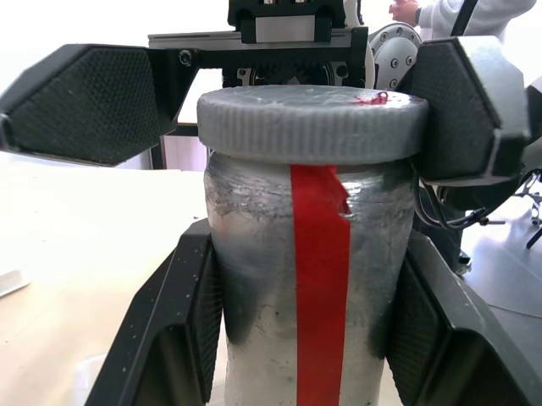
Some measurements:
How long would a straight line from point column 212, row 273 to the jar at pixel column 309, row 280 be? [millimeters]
Around 24 millimeters.
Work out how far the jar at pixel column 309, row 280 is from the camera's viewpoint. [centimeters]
The depth is 6.3 centimeters.
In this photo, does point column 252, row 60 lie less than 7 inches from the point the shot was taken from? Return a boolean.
True
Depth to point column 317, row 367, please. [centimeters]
Maybe 7.1 centimeters.
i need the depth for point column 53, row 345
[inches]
It's 10.1 inches away.
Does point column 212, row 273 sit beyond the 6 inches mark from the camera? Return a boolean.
False
